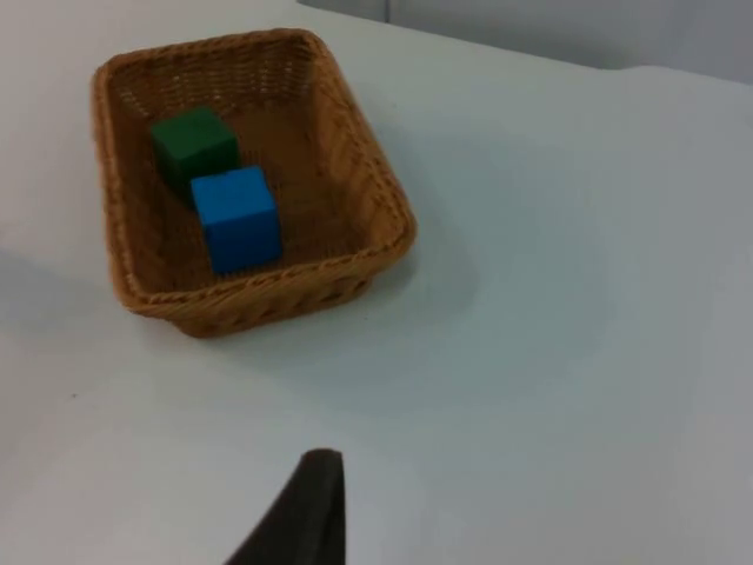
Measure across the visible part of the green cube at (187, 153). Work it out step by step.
Actual size ~ 6.4 cm
Opposite edges: (162, 176), (223, 122)
Size in pixels = sqrt((223 - 162)**2 + (176 - 122)**2) = 81 px
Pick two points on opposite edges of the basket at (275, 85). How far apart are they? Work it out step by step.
Actual size ~ 19.7 cm
Opposite edges: (105, 206), (385, 157)
Size in pixels = sqrt((385 - 105)**2 + (206 - 157)**2) = 284 px
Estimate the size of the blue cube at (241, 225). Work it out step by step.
Actual size ~ 6.9 cm
Opposite edges: (227, 173), (252, 266)
Size in pixels = sqrt((252 - 227)**2 + (266 - 173)**2) = 96 px
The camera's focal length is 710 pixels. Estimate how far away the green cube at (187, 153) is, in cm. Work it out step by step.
Distance from the camera = focal length * actual size / size in pixels = 710 * 6.4 / 81 = 56.1 cm
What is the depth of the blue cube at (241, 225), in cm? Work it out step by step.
Distance from the camera = focal length * actual size / size in pixels = 710 * 6.9 / 96 = 51.0 cm
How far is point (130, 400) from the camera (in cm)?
46.4
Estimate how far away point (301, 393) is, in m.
0.466
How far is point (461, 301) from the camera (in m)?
0.516
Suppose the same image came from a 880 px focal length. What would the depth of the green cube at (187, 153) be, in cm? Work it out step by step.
Distance from the camera = focal length * actual size / size in pixels = 880 * 6.4 / 81 = 69.5 cm
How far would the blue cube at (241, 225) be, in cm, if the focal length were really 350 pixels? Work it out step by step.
Distance from the camera = focal length * actual size / size in pixels = 350 * 6.9 / 96 = 25.2 cm
